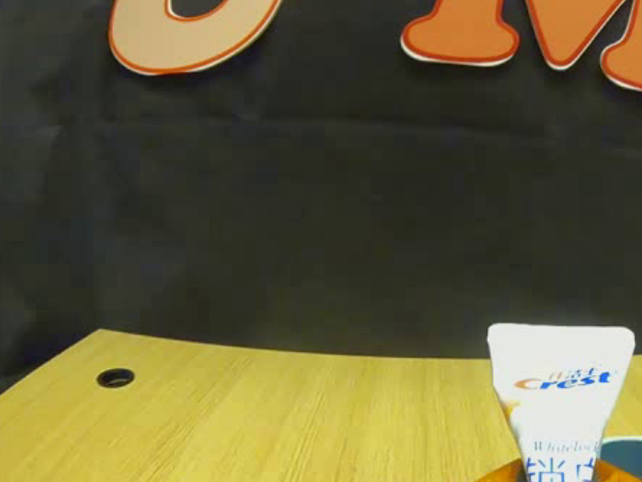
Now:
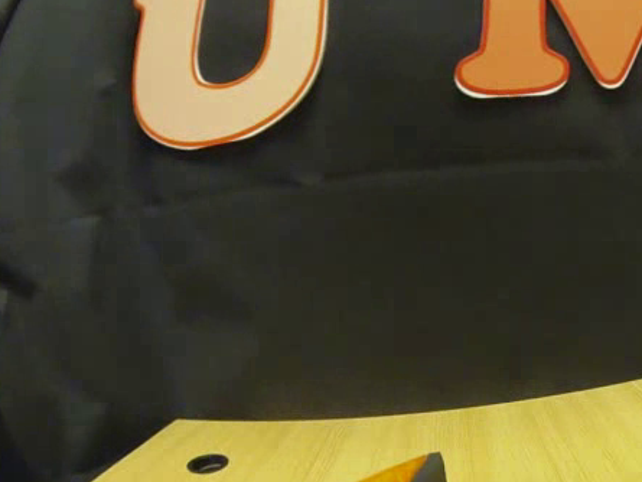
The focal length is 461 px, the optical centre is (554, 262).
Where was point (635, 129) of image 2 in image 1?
[577, 114]
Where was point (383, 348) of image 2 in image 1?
[305, 281]
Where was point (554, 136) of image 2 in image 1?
[492, 109]
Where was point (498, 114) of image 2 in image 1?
[441, 80]
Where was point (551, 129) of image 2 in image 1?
[491, 101]
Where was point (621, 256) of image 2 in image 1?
[529, 235]
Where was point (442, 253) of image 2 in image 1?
[369, 206]
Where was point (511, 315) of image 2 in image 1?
[419, 270]
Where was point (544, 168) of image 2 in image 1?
[475, 144]
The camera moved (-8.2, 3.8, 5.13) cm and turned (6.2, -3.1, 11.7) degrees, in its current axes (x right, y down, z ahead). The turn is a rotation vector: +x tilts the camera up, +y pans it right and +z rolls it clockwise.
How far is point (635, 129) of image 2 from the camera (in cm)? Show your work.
Match in image 1: (577, 114)
Lens distortion: too large to triangulate
Estimated depth ~ 53.4 cm
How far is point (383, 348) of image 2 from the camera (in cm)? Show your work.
Match in image 1: (305, 281)
Lens distortion: too large to triangulate
Estimated depth ~ 51.6 cm
